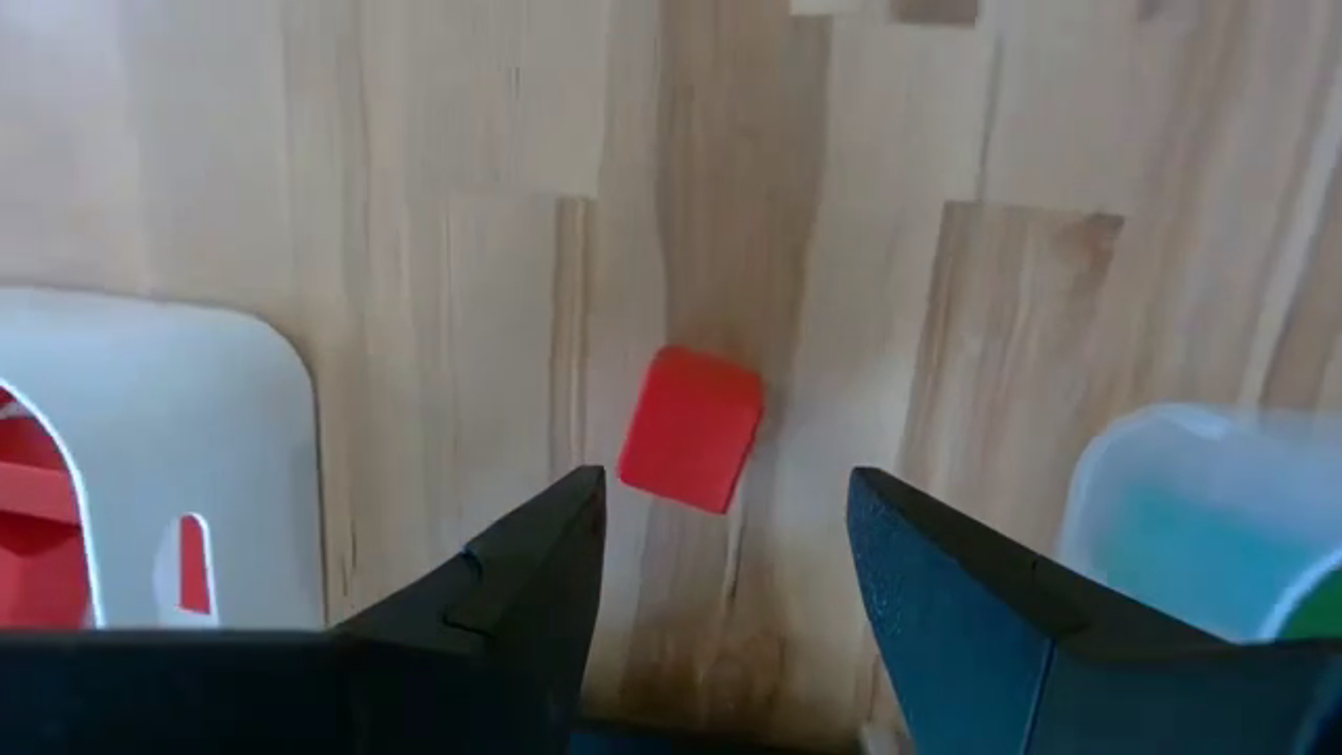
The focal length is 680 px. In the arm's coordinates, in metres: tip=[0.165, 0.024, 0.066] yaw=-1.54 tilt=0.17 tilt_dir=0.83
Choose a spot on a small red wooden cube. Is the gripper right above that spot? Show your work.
Small red wooden cube: at (688, 428)
Going straight down, the gripper lands at: (747, 409)
Gap right in the picture ≈ -0.015 m
Gap up in the picture ≈ -0.005 m
Picture right, in the arm's axes = (cos(yaw), sin(yaw)) = (cos(-1.54), sin(-1.54)) = (0.031, -1.000)
Picture up, in the arm's axes = (-sin(yaw), cos(yaw)) = (1.000, 0.031)
Move = gap right · picture right + gap up · picture up = -0.015 · (0.031, -1.000) + (-0.005) · (1.000, 0.031) = (-0.005, 0.015) m
Goal = tip + move = (0.165, 0.024) + (-0.005, 0.015) = (0.160, 0.039) m
Length of the move = √((-0.005)² + 0.015²) = 0.016 m
Lined up (within 0.02 m)? 0.016 < 0.02, so yes
